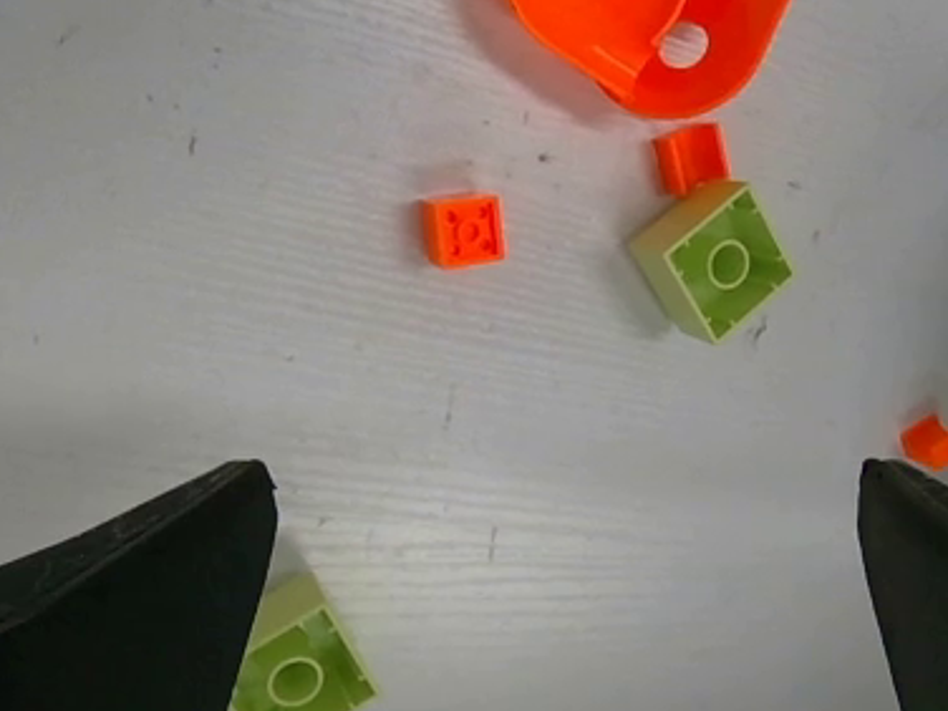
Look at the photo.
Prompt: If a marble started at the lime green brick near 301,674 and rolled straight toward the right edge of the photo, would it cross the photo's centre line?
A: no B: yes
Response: B

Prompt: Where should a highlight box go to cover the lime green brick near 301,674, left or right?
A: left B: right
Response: A

